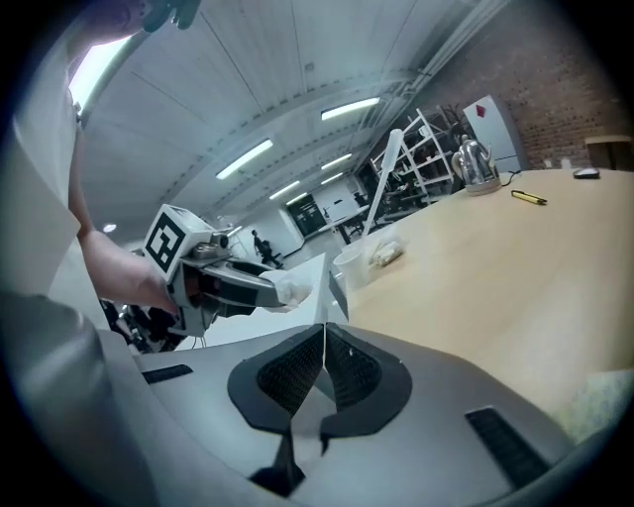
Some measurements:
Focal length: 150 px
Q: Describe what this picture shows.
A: A wide fisheye view from a gripper shows a pale wooden table with a few items on it, a person's arm with a second gripper device, and a large room with a brick wall.
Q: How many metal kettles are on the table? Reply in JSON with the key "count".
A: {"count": 1}
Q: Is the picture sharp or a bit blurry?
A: A bit blurry
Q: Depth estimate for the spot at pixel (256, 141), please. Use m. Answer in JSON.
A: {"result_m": 2.341}
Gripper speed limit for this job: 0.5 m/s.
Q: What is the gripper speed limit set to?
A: 0.5 m/s
